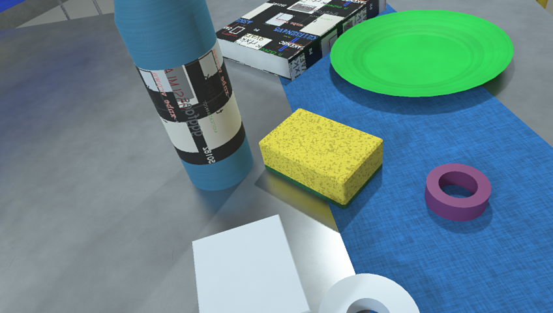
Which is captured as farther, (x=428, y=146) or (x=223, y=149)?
(x=428, y=146)

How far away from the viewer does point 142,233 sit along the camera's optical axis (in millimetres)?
389

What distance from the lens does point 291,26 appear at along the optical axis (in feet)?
1.945

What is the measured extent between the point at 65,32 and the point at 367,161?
79.6cm

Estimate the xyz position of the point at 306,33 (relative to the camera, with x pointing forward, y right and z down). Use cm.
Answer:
(56.6, 4.5, -18.2)

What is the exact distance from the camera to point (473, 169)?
0.348m

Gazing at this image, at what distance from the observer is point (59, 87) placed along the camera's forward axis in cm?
66.4

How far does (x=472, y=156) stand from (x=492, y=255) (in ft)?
0.372

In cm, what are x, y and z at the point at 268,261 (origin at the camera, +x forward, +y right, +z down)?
(27.2, -0.6, 7.5)

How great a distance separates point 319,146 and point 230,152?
0.090 meters

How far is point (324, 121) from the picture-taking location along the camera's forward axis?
0.403 meters

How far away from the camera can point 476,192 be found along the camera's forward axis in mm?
329

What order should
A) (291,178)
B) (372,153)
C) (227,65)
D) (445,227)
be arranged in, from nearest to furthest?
(445,227) → (372,153) → (291,178) → (227,65)

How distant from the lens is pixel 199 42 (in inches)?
12.31

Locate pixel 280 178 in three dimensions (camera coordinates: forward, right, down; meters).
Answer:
(0.410, 0.005, 0.023)

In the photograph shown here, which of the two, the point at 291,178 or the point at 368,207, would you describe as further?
the point at 291,178

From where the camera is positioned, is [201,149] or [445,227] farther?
[201,149]

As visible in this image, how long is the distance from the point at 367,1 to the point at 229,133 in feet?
1.236

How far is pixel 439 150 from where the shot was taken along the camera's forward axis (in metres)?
0.398

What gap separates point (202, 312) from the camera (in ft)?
0.831

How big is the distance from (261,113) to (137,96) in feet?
0.718

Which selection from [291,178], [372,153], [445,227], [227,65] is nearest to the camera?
[445,227]

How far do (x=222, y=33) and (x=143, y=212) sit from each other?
1.107 ft
